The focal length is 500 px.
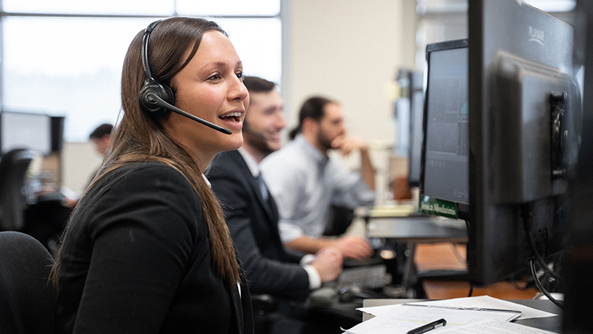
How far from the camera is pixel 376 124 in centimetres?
484

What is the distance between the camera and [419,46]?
17.5 feet

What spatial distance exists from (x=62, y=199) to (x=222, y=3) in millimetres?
2688

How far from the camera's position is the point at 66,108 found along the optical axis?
556 centimetres

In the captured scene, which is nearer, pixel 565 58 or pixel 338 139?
pixel 565 58

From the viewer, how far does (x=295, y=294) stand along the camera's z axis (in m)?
1.57

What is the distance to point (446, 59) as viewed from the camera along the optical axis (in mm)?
1076

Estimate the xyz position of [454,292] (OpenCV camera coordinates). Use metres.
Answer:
(0.42, 0.33, 1.34)

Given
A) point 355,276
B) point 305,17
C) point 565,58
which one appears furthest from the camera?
point 305,17

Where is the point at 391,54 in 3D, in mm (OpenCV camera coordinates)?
(908, -1070, 4809)

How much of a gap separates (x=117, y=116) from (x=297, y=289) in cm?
87

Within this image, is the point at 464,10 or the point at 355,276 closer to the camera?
the point at 355,276

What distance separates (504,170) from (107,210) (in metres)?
0.53

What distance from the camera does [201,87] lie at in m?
0.89

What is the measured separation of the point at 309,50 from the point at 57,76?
9.27 feet

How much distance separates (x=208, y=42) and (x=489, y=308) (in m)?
0.70

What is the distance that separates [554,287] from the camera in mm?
1034

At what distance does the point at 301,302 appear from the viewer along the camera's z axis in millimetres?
1646

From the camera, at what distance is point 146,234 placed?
0.68 m

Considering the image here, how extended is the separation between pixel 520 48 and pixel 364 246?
1.44 metres

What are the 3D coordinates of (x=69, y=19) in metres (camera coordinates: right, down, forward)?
(-2.43, -1.57, 5.39)

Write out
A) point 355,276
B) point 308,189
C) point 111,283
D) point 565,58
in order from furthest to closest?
point 308,189
point 355,276
point 565,58
point 111,283
